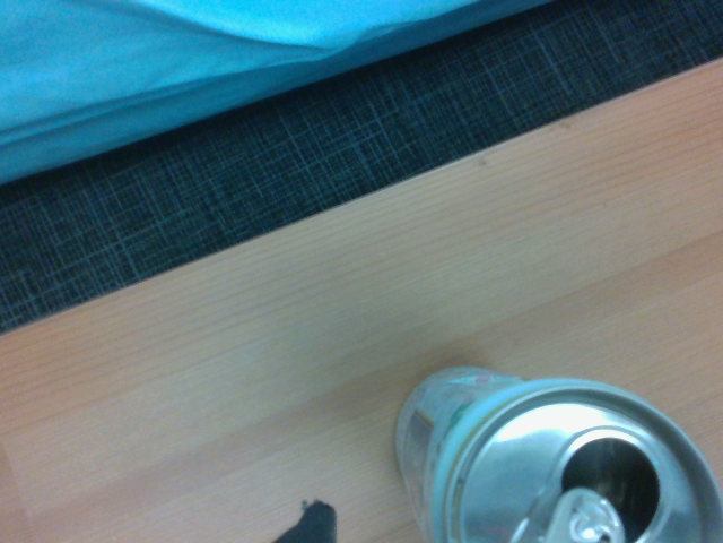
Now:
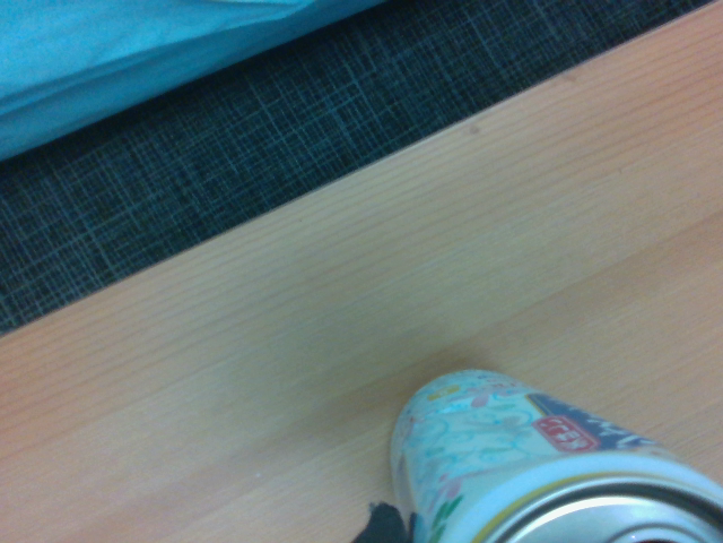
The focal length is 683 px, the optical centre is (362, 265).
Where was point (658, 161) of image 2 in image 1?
[636, 198]
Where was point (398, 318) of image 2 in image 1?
[408, 315]
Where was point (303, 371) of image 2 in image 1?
[325, 354]
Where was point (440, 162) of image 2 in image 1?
[452, 186]
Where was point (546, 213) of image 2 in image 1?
[539, 235]
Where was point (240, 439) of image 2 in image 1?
[267, 408]
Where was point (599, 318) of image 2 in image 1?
[580, 328]
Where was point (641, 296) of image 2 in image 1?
[616, 312]
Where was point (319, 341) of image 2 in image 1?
[340, 329]
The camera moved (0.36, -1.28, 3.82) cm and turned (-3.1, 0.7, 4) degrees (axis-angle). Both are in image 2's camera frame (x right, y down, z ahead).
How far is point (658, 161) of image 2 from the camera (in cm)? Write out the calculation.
Same point in image 1: (636, 198)
Lens distortion: small
With the camera's turn undone = (636, 198) rotated by (3.1, -0.7, -4) degrees = (622, 142)
Parallax in x = 622 - 658 = -36 px
Pixels from centre = 622 - 362 = 260 px
Depth = (focal length * move right - pixels from centre * move ahead) / parallax = (683 * 0.36 - 260 * 3.82) / (-36) = (245.88 - 993.2) / (-36) = -747.32 / (-36) = 20.8 cm
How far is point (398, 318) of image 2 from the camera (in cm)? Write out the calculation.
Same point in image 1: (408, 315)
Lens distortion: small
With the camera's turn undone = (408, 315) rotated by (3.1, -0.7, -4) degrees = (402, 275)
Parallax in y = 275 - 318 = -43 px
Pixels from centre = 275 - 265 = 10 px
Depth = (focal length * move down - pixels from centre * move ahead) / parallax = (683 * (-1.28) - 10 * 3.82) / (-43) = (-874.24 - 38.2) / (-43) = -912.44 / (-43) = 21.2 cm
